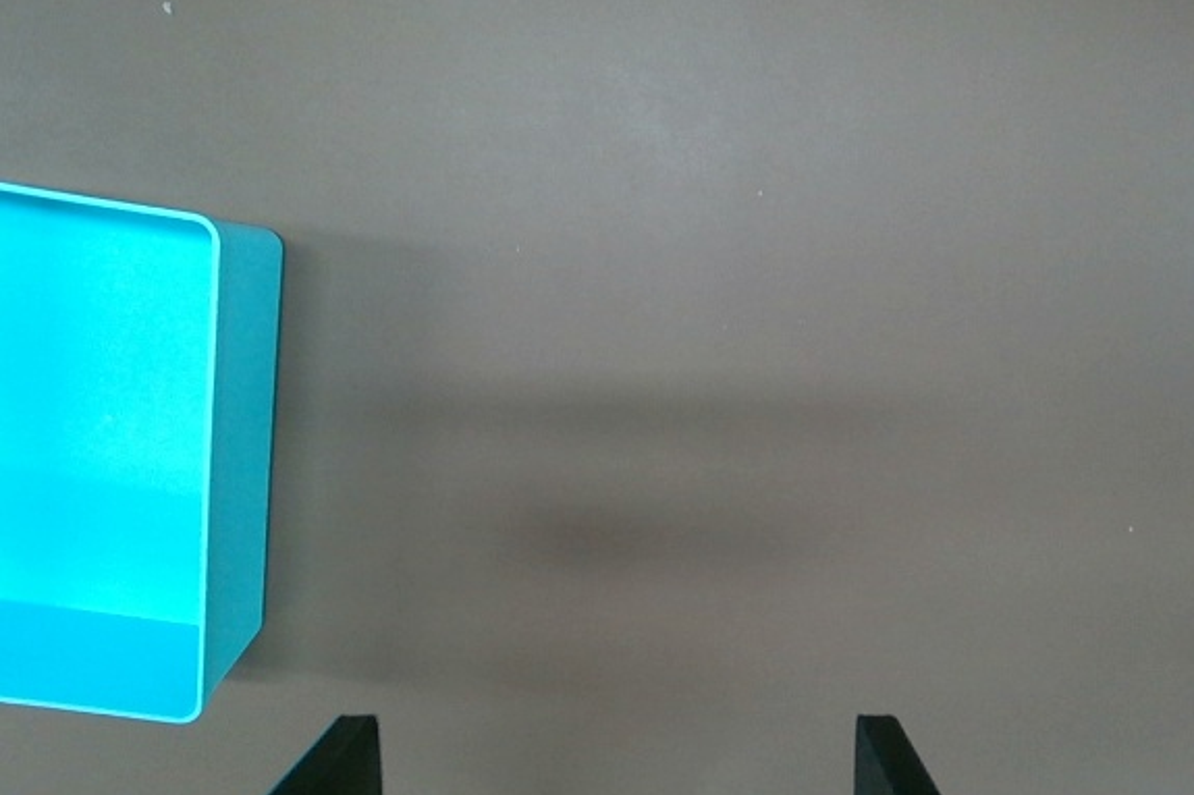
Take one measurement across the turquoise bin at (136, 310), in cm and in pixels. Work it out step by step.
Physical size ≈ 33.3 cm
Edges: (114, 712), (142, 206)
Size in pixels = √((142 − 114)² + (712 − 206)²) = 507 px
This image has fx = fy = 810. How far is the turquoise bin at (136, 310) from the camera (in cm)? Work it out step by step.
Distance from the camera = focal length × physical size ÷ size in pixels = 810 × 33.3 ÷ 507 = 53.2 cm
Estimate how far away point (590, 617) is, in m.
0.609
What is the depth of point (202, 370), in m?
0.560
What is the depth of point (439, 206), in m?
0.537
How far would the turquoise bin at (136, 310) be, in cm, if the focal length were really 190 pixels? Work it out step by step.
Distance from the camera = focal length × physical size ÷ size in pixels = 190 × 33.3 ÷ 507 = 12.5 cm
